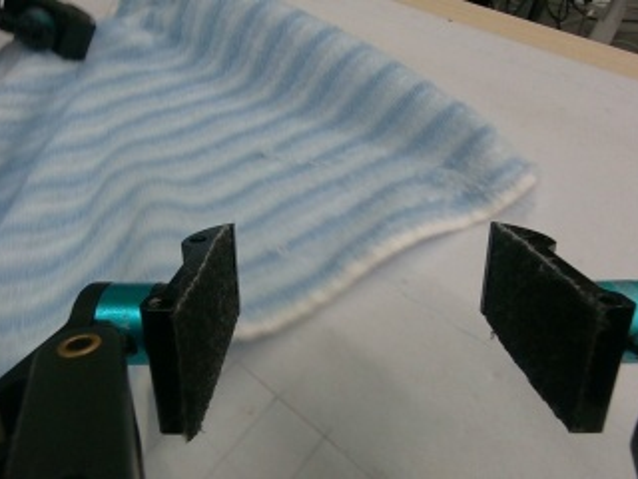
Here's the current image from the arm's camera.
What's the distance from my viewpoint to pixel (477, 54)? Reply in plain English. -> It's about 26.7cm away.
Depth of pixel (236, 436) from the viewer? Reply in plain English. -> Its depth is about 13.4cm.
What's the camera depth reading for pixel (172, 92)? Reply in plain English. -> Pixel (172, 92) sits about 24.4cm away.
